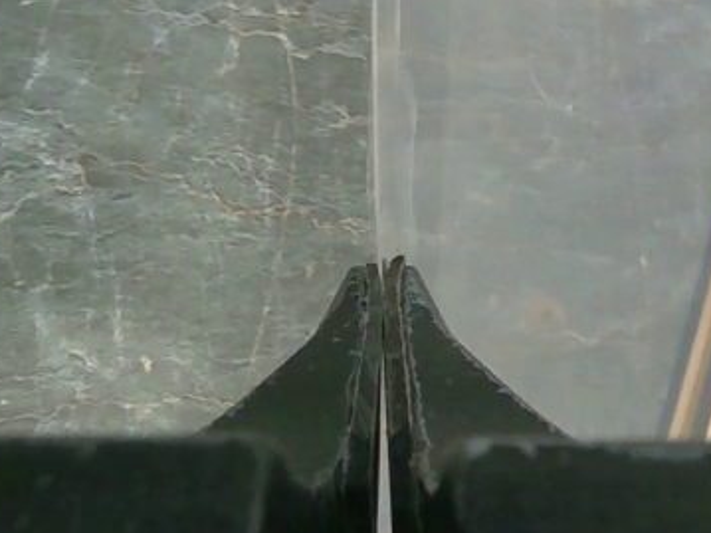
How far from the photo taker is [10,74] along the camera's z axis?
23.2cm

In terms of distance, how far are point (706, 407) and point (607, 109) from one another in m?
0.14

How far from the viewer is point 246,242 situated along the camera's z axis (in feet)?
0.88

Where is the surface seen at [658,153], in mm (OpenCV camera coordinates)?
(121, -45, 334)

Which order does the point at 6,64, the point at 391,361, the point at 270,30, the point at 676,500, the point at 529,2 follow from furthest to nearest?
the point at 529,2 > the point at 270,30 > the point at 6,64 > the point at 391,361 > the point at 676,500

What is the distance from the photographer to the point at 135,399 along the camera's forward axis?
0.26m

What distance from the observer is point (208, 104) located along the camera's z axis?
0.26 metres

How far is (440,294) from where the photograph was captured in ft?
0.99

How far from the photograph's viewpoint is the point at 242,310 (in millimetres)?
272

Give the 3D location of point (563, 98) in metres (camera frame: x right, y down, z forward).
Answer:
(0.077, -0.062, 0.310)

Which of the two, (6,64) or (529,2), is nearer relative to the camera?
(6,64)

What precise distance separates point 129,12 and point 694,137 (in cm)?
22.7

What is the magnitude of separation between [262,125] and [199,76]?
2.5 cm

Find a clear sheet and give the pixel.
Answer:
(589, 6)

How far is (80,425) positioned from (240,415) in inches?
7.32

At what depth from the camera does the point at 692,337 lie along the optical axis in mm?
357

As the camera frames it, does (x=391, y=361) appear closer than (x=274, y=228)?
Yes

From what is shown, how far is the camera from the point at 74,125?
24.1cm
